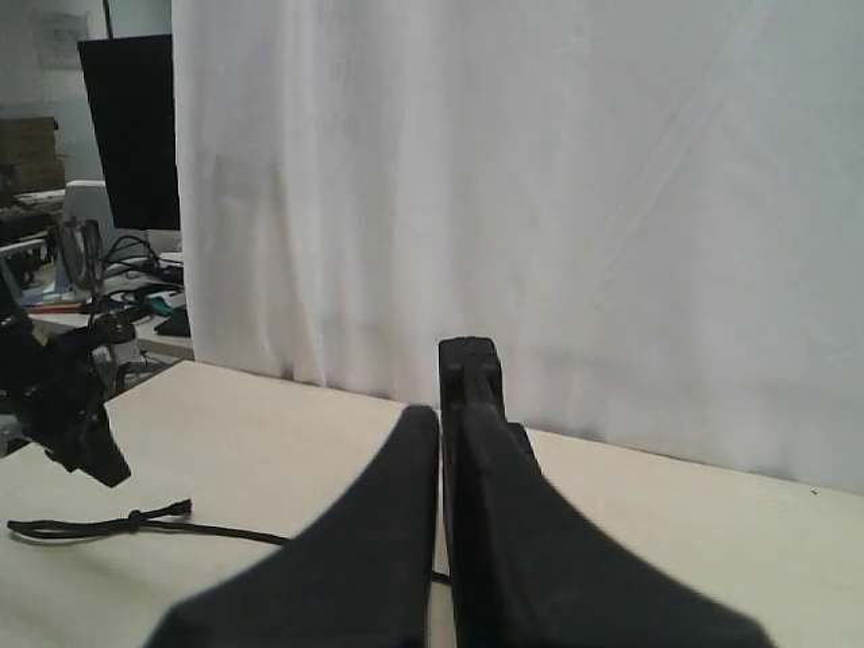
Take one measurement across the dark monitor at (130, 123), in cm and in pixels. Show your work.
True size ≈ 37.6 cm
Endpoints: (124, 37), (139, 229)
Apparent size = sqrt((139 - 124)^2 + (229 - 37)^2) = 193 px
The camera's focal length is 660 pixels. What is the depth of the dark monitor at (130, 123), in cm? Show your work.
Distance = focal length * true size / apparent size = 660 * 37.6 / 193 = 128.6 cm
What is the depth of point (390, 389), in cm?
101.2
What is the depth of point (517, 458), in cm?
9.5
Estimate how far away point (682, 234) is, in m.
0.769
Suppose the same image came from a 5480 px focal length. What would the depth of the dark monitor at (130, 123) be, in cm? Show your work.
Distance = focal length * true size / apparent size = 5480 * 37.6 / 193 = 1067.6 cm
